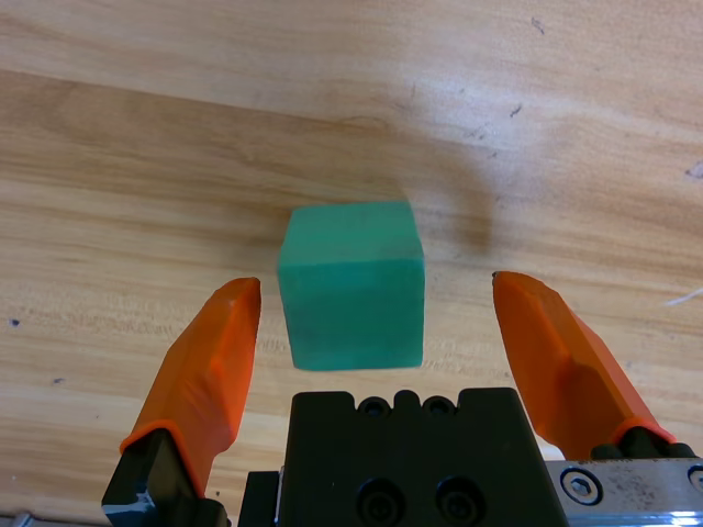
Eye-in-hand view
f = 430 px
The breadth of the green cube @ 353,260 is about 0.040 metres.
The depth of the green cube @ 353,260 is 0.117 metres.
